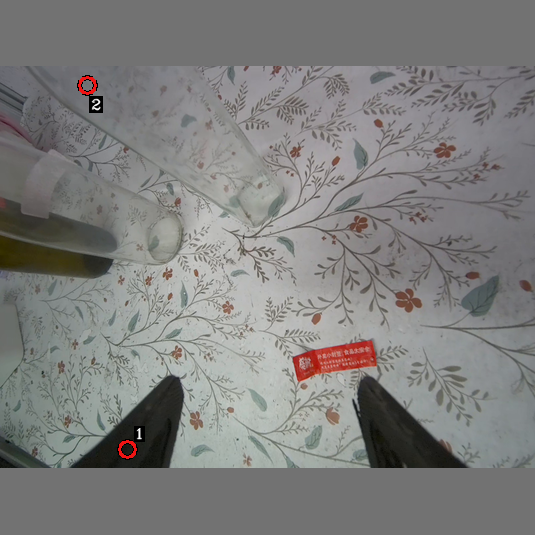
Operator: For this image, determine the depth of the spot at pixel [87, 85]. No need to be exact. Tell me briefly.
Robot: Estimated at 99 millimetres.
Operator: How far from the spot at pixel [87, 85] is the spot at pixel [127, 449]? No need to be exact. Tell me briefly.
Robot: Around 134 millimetres, point to point.
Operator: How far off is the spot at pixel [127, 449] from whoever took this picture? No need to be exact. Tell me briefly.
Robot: Roughly 63 millimetres.
